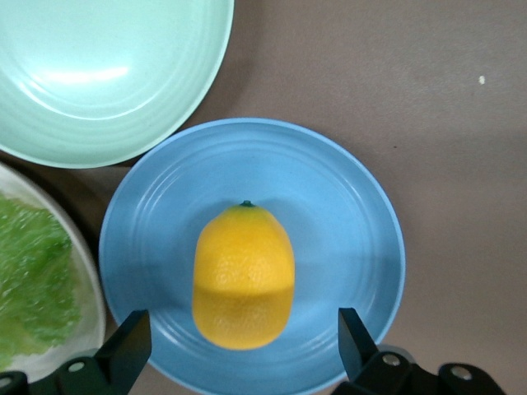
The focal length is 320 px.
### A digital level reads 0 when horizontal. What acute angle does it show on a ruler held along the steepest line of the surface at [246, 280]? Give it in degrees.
19 deg

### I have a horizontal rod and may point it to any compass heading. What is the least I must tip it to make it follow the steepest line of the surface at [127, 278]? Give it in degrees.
31 deg

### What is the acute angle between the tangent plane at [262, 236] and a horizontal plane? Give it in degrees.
44 deg

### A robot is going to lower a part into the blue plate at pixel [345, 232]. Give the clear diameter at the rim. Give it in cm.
18.2 cm

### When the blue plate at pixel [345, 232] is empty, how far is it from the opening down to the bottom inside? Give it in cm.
1.9 cm

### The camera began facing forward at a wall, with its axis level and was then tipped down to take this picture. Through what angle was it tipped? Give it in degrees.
77 deg

